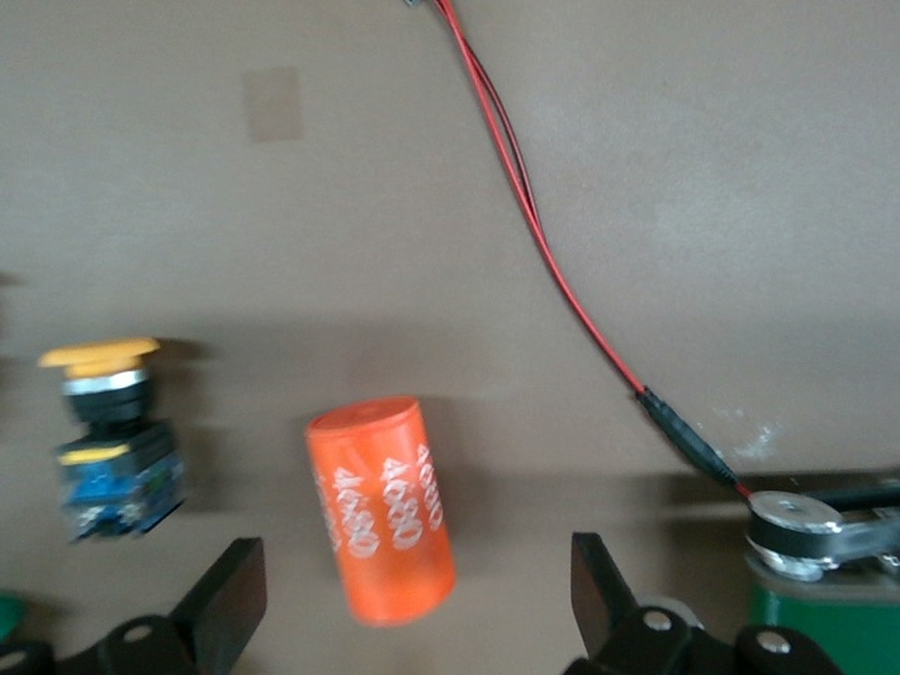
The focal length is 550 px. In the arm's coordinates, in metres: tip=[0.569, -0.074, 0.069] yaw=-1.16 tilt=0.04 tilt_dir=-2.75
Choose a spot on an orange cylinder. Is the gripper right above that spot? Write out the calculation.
Orange cylinder: at (383, 508)
Spot straight below the gripper: (428, 485)
Error right in the image ≈ -0.017 m
Error up in the image ≈ -0.006 m
Image right, in the arm's axes = (cos(yaw), sin(yaw)) = (cos(-1.16), sin(-1.16)) = (0.399, -0.917)
Image up, in the arm's axes = (-sin(yaw), cos(yaw)) = (0.917, 0.399)
Move = error right × image right + error up × image up = -0.017 × (0.399, -0.917) + (-0.006) × (0.917, 0.399) = (-0.012, 0.013) m
New position = tip + move = (0.569, -0.074) + (-0.012, 0.013) = (0.557, -0.061) m
Distance to move = √((-0.012)² + 0.013²) = 0.018 m
Lined up (within 0.02 m)? 0.018 < 0.02, so yes
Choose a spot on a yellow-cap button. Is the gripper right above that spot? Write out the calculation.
Yellow-cap button: at (110, 439)
Spot straight below the gripper: (428, 485)
Error right in the image ≈ -0.126 m
Error up in the image ≈ 0.020 m
Image right, in the arm's axes = (cos(yaw), sin(yaw)) = (cos(-1.16), sin(-1.16)) = (0.399, -0.917)
Image up, in the arm's axes = (-sin(yaw), cos(yaw)) = (0.917, 0.399)
Move = error right × image right + error up × image up = -0.126 × (0.399, -0.917) + 0.020 × (0.917, 0.399) = (-0.032, 0.124) m
New position = tip + move = (0.569, -0.074) + (-0.032, 0.124) = (0.537, 0.050) m
Distance to move = √((-0.032)² + 0.124²) = 0.128 m
Lined up (within 0.02 m)? 0.128 ≥ 0.02, so no
